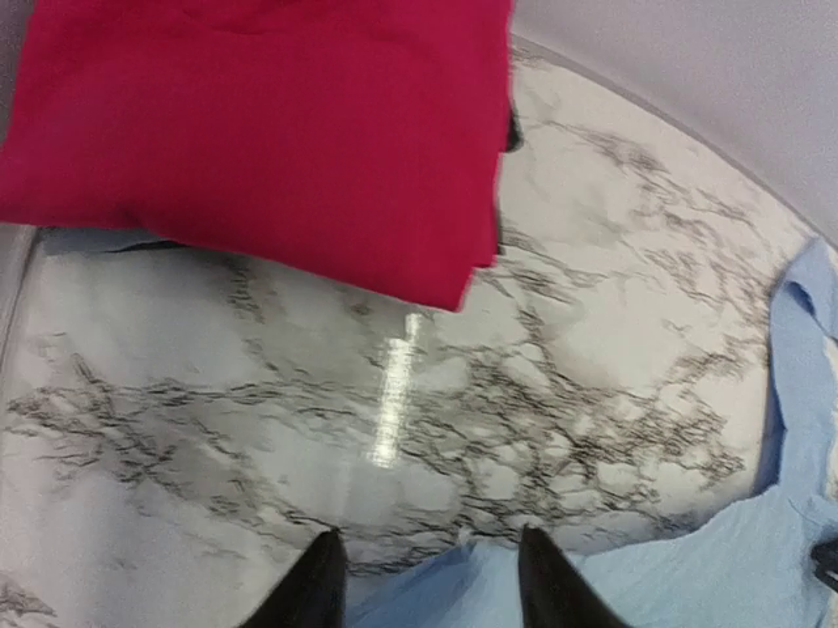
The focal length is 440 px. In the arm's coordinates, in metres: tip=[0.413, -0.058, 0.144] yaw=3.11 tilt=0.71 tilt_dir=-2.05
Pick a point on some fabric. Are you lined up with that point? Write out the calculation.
Fabric: pixel (318, 136)
Going straight down, the gripper lands at: (340, 473)
Error right in the image ≈ -0.025 m
Error up in the image ≈ 0.145 m
Image right, in the arm's axes = (cos(yaw), sin(yaw)) = (cos(3.11), sin(3.11)) = (-1.000, 0.032)
Image up, in the arm's axes = (-sin(yaw), cos(yaw)) = (-0.032, -1.000)
Move = error right · image right + error up · image up = -0.025 · (-1.000, 0.032) + 0.145 · (-0.032, -1.000) = (0.020, -0.146) m
Target = tip + move = (0.413, -0.058) + (0.020, -0.146) = (0.433, -0.204) m
Length of the move = √(0.020² + (-0.146)²) = 0.147 m
Lined up (within 0.02 m)? 0.147 ≥ 0.02, so no
